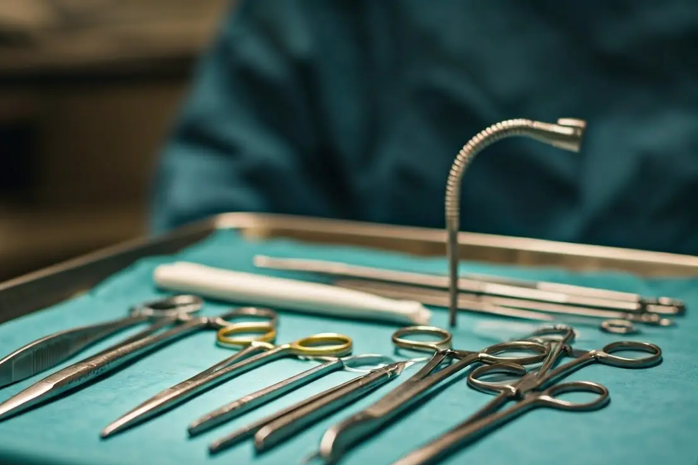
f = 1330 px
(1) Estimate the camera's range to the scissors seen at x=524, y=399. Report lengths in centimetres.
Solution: 63.4
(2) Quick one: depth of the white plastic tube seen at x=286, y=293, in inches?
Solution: 31.0
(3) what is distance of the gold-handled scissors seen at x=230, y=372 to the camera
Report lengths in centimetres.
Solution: 67.3
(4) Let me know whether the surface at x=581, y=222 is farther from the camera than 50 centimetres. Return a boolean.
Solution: True
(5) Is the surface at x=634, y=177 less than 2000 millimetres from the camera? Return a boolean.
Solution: True
